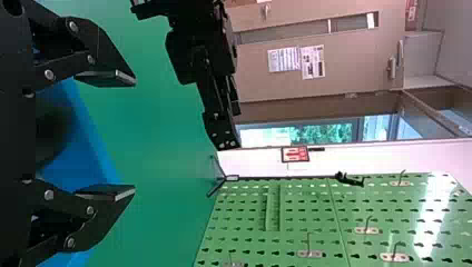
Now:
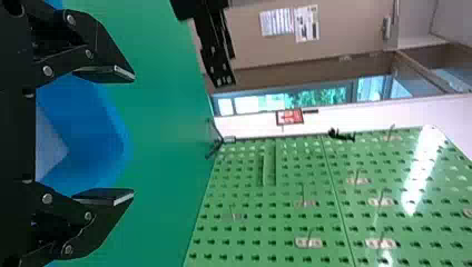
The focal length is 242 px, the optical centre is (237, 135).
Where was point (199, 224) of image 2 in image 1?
out of view
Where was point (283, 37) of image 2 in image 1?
[289, 73]
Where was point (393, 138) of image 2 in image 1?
[404, 184]
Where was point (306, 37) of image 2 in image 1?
[312, 74]
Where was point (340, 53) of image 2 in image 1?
[345, 91]
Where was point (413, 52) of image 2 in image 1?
[419, 93]
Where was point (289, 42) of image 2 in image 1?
[296, 78]
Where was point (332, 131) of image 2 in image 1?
[339, 175]
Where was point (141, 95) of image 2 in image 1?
[144, 135]
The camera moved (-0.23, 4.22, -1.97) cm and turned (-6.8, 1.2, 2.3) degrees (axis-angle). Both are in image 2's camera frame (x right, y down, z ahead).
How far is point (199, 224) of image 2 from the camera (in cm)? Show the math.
Match in image 1: out of view, so can't triangulate
Estimated depth ≈ 85.6 cm
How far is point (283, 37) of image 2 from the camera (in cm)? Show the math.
Match in image 1: (289, 73)
Lens distortion: small
With the camera's turn undone = (289, 73) rotated by (6.8, -1.2, -2.3) degrees = (282, 40)
Disparity in y = 40 - 37 = 3 px, too small to triangulate
Estimated depth ≈ 238.1 cm
